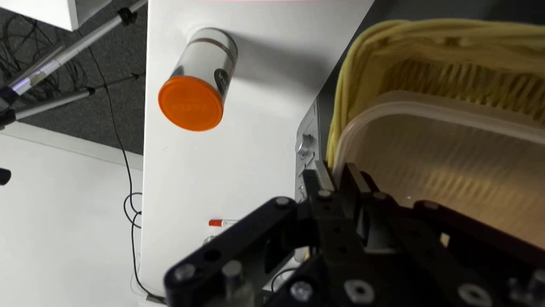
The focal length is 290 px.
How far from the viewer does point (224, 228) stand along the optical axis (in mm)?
821

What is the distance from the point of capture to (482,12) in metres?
0.183

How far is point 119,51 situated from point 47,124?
2.897 feet

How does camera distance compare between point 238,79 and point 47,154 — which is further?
point 47,154

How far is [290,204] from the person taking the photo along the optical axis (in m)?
0.122

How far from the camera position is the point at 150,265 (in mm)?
1107

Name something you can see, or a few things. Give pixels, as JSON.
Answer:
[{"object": "tub", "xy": [460, 163]}]

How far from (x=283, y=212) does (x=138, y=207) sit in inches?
75.84

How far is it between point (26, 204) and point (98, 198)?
1.140 ft

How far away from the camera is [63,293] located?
4.756 ft

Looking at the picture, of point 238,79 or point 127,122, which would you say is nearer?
point 238,79

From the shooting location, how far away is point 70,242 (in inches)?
62.69

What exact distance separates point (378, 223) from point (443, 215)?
0.026 metres

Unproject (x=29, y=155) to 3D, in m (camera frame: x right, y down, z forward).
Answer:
(-1.478, 0.014, 1.805)

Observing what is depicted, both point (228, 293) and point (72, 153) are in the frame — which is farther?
point (72, 153)

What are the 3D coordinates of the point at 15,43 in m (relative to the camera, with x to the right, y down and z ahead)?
(-1.288, -0.559, 1.486)

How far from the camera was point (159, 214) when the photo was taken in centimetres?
80.6

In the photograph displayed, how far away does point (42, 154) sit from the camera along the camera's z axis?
183.7 cm
